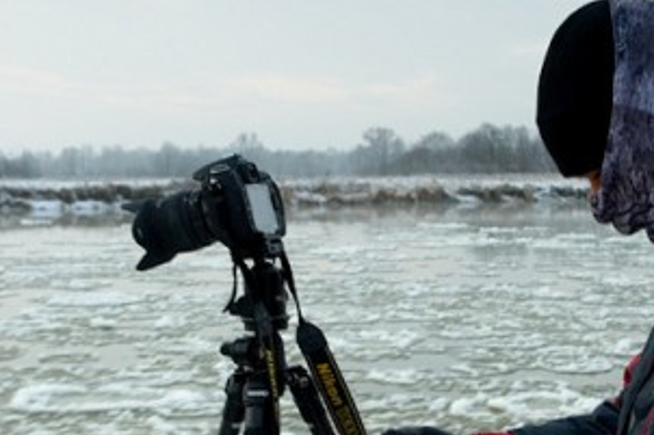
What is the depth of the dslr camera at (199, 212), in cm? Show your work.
Endpoints: (132, 220), (286, 220)
Actual size ≈ 31.7 cm
Apparent size = 286 - 132 = 154 px
Focal length ≈ 960 px
Distance from the camera = focal length * actual size / apparent size = 960 * 31.7 / 154 = 197.6 cm
